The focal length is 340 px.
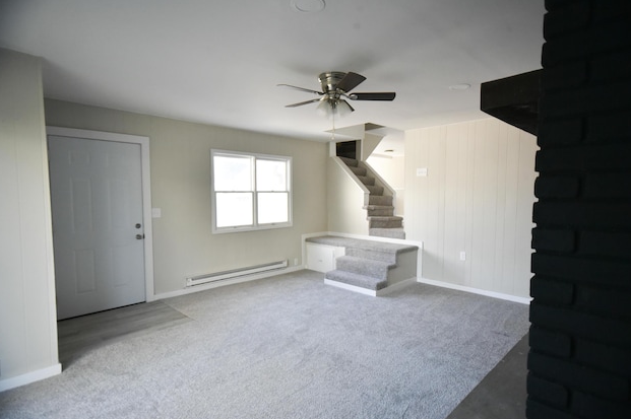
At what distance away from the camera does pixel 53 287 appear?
103 inches

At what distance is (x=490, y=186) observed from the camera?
447 centimetres

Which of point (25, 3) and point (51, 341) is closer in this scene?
point (25, 3)

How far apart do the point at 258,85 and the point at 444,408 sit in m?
2.93

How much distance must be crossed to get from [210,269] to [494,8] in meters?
4.40

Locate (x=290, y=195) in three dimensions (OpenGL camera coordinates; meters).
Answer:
(-0.44, 0.24, -5.85)

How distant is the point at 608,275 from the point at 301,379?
86.9 inches

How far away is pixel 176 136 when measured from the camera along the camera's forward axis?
4496mm

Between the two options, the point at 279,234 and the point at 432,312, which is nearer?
the point at 432,312

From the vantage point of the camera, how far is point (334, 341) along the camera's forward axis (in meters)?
3.15

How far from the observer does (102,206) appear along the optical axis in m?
3.89

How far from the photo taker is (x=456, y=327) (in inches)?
137

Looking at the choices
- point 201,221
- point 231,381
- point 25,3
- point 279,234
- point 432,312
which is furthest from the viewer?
point 279,234

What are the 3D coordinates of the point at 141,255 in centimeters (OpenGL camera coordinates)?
(-215, -57, -421)

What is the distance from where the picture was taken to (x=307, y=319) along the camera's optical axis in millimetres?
3709

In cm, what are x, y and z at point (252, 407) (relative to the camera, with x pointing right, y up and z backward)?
(-41, -129, -220)

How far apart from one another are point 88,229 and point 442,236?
455 centimetres

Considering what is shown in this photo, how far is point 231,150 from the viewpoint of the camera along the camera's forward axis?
16.6 feet

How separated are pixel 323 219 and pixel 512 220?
3233mm

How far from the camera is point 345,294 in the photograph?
15.1 ft

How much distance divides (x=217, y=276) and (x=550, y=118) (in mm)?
4682

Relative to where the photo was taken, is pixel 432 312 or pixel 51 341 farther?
pixel 432 312

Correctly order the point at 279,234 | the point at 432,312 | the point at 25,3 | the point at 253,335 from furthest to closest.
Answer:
1. the point at 279,234
2. the point at 432,312
3. the point at 253,335
4. the point at 25,3
